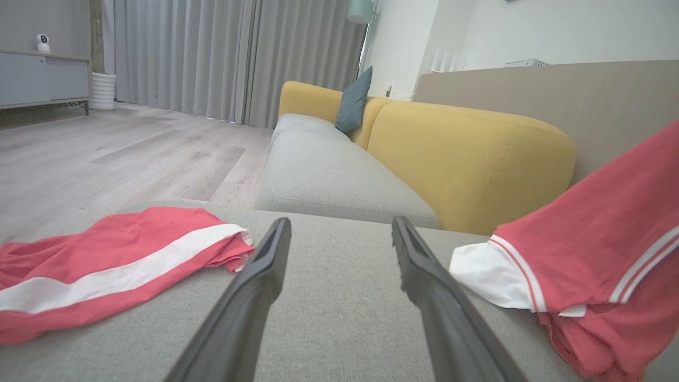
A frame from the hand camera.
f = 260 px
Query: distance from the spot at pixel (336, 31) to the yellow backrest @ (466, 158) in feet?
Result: 11.0 ft.
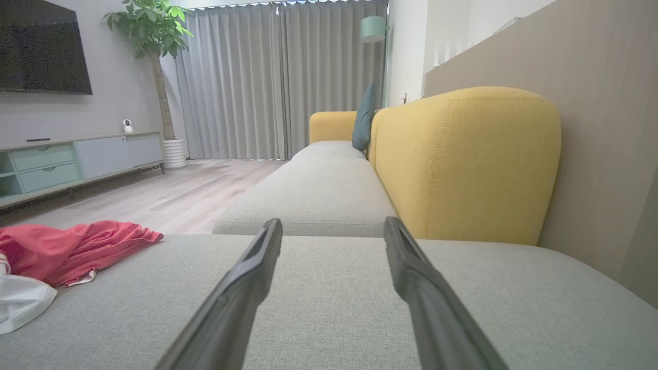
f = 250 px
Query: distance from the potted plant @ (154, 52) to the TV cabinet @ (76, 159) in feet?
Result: 5.6 ft.
